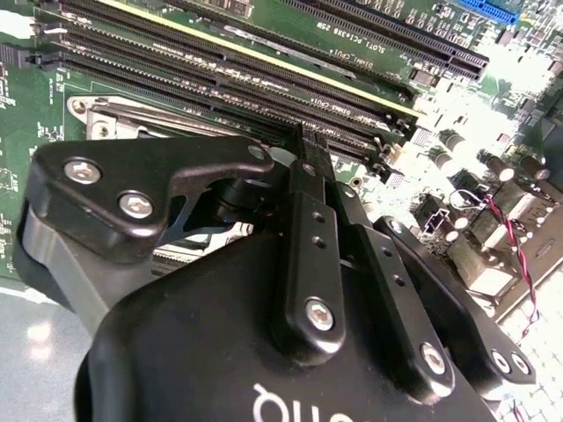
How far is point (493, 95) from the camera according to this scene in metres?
0.146

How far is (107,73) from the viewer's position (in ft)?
0.448

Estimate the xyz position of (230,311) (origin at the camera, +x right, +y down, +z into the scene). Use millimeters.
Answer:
(-10, 20, 68)

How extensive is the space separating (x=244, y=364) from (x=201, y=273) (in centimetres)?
2.1

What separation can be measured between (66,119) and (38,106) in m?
0.012

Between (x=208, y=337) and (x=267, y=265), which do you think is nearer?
(x=208, y=337)

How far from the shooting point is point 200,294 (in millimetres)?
68

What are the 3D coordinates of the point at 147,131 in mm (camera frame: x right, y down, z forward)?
(-57, -34, 150)

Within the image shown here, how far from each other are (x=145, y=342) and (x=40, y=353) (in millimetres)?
170

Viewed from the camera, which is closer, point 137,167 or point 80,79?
point 137,167

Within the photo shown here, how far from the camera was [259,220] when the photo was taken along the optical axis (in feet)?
0.399

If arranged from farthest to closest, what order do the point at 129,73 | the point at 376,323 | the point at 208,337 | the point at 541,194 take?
1. the point at 541,194
2. the point at 129,73
3. the point at 376,323
4. the point at 208,337

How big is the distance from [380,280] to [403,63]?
0.095 m

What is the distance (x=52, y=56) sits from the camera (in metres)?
0.128

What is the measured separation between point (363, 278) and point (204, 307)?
0.153 ft

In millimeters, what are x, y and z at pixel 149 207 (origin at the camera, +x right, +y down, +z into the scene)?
(-28, -1, 77)

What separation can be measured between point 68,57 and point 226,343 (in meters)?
0.130

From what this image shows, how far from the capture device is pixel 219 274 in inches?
2.94

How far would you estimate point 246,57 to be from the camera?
13.4 centimetres

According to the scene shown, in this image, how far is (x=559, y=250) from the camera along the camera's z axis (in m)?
0.148

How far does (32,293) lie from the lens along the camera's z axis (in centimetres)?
20.2

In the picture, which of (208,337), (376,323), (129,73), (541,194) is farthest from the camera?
(541,194)
